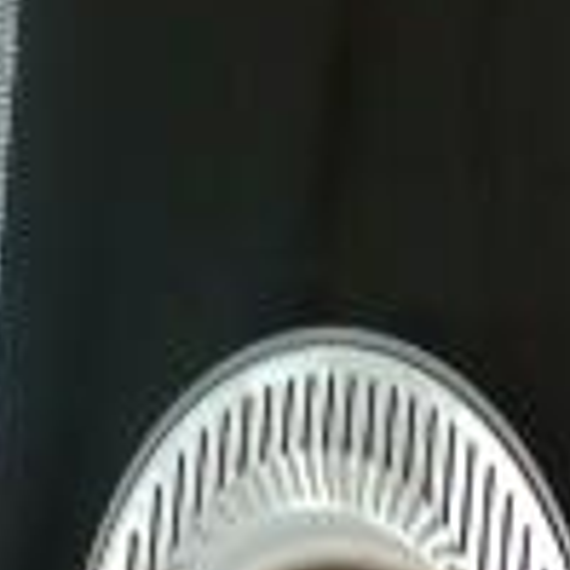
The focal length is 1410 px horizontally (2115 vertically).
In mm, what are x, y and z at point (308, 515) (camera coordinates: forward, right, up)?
(359, 6, -39)

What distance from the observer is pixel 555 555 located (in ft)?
1.317

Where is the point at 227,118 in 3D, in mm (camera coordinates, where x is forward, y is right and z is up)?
(418, -17, 33)

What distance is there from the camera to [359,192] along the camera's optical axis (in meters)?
0.419

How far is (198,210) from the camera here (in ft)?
1.373

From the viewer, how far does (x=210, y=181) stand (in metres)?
0.418

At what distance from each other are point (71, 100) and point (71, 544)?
88 mm

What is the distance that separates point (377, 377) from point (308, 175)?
0.048 m

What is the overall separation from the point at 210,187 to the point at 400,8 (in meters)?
0.066

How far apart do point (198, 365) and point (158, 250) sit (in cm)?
2.6

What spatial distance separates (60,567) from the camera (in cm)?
41.9

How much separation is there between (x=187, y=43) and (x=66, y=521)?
102 millimetres

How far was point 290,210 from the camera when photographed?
1.374 ft

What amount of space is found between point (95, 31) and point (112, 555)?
103 millimetres

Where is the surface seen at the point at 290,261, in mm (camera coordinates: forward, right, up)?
(419, 2, 5)

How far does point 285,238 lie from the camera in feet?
1.375

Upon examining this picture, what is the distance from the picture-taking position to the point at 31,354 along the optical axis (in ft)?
1.374

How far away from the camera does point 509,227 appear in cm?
42.1
